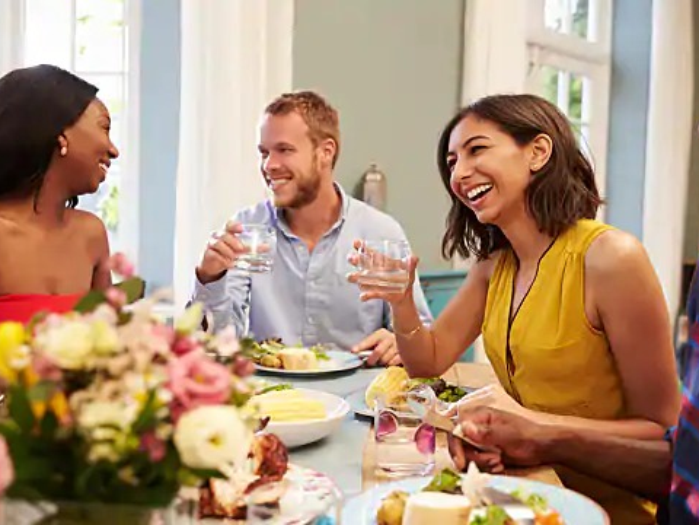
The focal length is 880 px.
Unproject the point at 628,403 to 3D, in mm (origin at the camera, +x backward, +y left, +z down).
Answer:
(-1594, -499, 251)

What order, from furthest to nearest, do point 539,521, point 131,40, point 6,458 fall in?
point 131,40
point 539,521
point 6,458

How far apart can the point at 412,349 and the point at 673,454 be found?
747mm

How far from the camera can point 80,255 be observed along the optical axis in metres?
2.03

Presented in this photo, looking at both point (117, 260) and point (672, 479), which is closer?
point (117, 260)

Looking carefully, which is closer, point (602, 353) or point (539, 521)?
point (539, 521)

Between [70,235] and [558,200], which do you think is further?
[70,235]

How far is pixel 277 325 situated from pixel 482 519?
1.64 meters

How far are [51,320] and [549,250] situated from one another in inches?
46.6

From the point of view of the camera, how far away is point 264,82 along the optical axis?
3.14m

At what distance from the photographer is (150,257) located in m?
3.31

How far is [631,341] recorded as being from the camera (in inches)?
59.8

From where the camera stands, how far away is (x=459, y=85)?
14.1ft

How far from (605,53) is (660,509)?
5.01m

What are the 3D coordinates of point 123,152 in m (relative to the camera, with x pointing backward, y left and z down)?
(-3.30, 0.85, -0.41)

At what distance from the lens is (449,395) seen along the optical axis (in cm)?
153

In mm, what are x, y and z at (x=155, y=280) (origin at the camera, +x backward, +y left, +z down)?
(-3299, 732, 69)

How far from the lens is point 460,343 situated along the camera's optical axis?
196 cm

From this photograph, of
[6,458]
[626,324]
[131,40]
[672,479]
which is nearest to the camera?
[6,458]

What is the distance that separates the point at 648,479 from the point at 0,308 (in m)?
1.25

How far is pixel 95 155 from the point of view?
6.16 ft

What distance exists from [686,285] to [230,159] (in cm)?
429

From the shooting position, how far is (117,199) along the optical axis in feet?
11.2
